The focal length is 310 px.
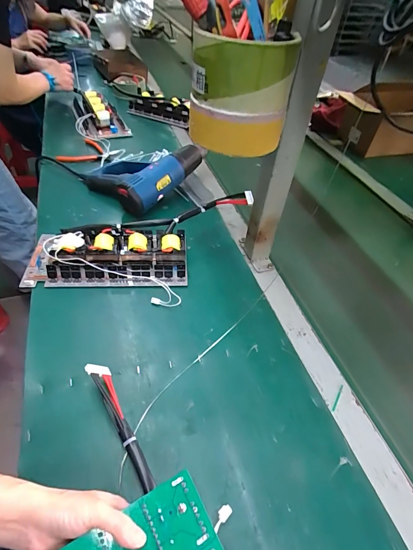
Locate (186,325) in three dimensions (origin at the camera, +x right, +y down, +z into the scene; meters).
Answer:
(-0.033, 0.083, 0.513)

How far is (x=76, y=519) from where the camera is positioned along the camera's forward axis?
27.2 centimetres

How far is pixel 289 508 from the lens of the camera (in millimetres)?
355

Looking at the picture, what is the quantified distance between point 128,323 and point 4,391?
2.961 ft

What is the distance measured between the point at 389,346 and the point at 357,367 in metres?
0.075

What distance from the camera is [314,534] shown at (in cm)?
34.1

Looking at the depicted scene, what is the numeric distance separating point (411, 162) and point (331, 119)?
0.296 metres

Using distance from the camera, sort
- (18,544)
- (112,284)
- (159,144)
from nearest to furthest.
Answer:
1. (18,544)
2. (112,284)
3. (159,144)

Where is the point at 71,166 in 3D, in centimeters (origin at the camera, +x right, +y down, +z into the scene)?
(-34.0, -27.4, 78.8)

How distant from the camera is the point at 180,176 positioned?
71.6cm

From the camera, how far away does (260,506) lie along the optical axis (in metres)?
0.356

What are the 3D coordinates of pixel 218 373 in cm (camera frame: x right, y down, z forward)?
(1.7, 14.4, 45.9)

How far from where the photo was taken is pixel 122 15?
1.150 meters

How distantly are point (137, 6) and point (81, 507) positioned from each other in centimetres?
156.2

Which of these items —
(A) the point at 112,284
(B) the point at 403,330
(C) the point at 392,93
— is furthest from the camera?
(C) the point at 392,93

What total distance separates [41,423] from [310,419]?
350 mm

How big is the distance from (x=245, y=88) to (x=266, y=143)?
75 millimetres

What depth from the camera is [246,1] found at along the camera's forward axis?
305mm

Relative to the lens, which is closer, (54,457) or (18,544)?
(18,544)

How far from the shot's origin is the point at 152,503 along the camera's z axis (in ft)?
0.971

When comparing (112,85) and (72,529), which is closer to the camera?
(72,529)

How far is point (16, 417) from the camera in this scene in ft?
3.564

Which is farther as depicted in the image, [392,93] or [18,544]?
[392,93]
